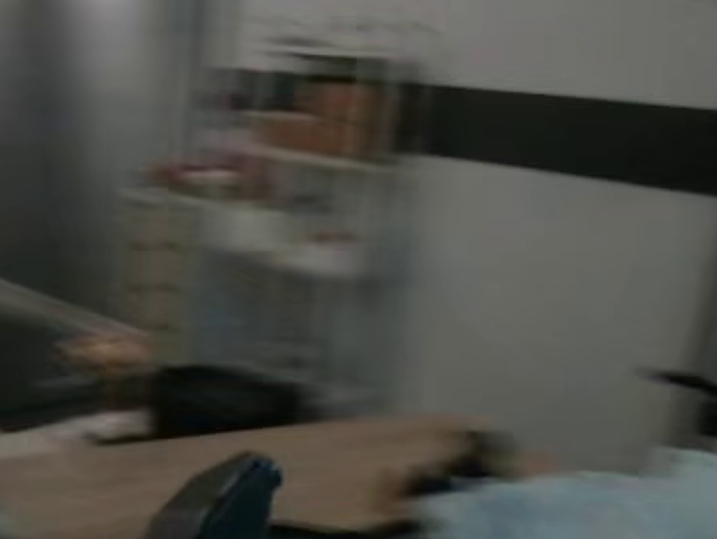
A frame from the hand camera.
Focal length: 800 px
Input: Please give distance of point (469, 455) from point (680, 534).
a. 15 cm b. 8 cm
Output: a.
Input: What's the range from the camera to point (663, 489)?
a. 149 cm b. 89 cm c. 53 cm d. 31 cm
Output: c.
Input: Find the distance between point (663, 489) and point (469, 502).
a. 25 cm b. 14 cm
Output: b.
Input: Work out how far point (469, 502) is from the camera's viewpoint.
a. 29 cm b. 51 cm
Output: b.
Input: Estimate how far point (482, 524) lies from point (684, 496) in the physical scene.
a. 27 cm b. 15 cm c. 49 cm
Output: b.
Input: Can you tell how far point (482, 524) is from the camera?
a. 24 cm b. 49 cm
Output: b.
